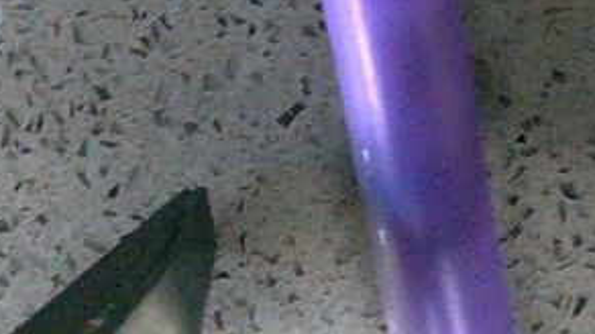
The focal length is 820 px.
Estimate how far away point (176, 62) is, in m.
0.10
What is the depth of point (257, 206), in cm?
10.5
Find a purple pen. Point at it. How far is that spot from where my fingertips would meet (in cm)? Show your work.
Where the fingertips would meet: pixel (480, 226), depth ≈ 10.2 cm
Purple pen: pixel (430, 249), depth ≈ 9.3 cm
Ahead = object depth - fingertip depth = 9.3 - 10.2 = -0.9 cm
Right of the fingertips ≈ -0.6 cm
Down from the fingertips ≈ 0.1 cm
Total distance = sqrt(ahead^2 + right^2 + down^2) = sqrt((-0.9)^2 + (-0.6)^2 + 0.1^2) = 1.1 cm
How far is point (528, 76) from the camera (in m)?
0.10
